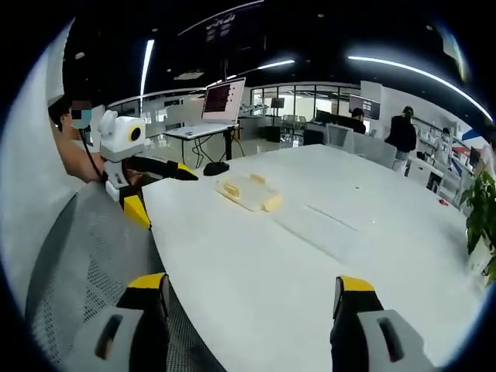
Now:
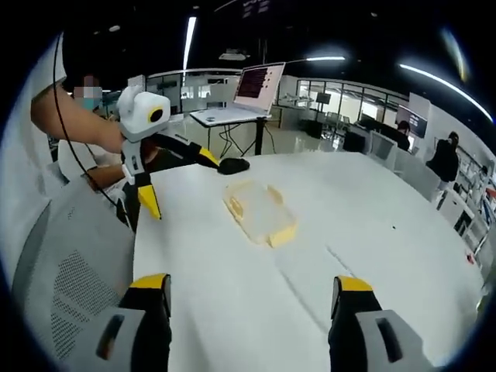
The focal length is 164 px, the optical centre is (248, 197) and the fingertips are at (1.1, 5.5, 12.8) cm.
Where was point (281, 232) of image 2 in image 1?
[271, 199]
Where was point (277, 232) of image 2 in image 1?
[268, 200]
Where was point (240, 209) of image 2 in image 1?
[236, 191]
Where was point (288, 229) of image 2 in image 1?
[276, 197]
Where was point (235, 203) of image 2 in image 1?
[230, 188]
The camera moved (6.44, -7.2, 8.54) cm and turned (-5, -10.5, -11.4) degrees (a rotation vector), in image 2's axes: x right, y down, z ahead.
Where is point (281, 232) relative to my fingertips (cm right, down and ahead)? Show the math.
In image 1: (271, 199)
Lens distortion: small
Without the rotation = (271, 199) rotated by (5, 10.5, 11.4) degrees = (303, 192)
Shift in y = 192 − 232 = -40 px
Pixels from centre = 192 − 197 = -5 px
Depth = (focal length × move down − pixels from centre × move ahead) ÷ shift = (164 × (-7.2) − (-5) × 8.54) ÷ (-40) = (-1180.8 − (-42.7)) ÷ (-40) = -1138.1 ÷ (-40) = 28.5 cm
Right of the camera ≈ 5.9 cm
Down from the camera ≈ 6.2 cm
Offset = (right, down, depth) − fingertips = (5.9, 6.2, 28.5) − (1.1, 5.5, 12.8) = (4.8, 0.7, 15.7) cm
Between the fingers? no
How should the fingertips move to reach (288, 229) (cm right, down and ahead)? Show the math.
In image 1: (276, 197)
Lens distortion: small
Without the rotation = (276, 197) rotated by (5, 10.5, 11.4) degrees = (309, 191)
Shift in y = 191 − 229 = -38 px
Pixels from centre = 191 − 197 = -6 px
Depth = (focal length × move down − pixels from centre × move ahead) ÷ shift = (164 × (-7.2) − (-6) × 8.54) ÷ (-38) = (-1180.8 − (-51.24)) ÷ (-38) = -1129.56 ÷ (-38) = 29.7 cm
Right of the camera ≈ 7.4 cm
Down from the camera ≈ 6.0 cm
Offset = (right, down, depth) − fingertips = (7.4, 6.0, 29.7) − (1.1, 5.5, 12.8) = (6.3, 0.5, 16.9) cm
Between the fingers? no
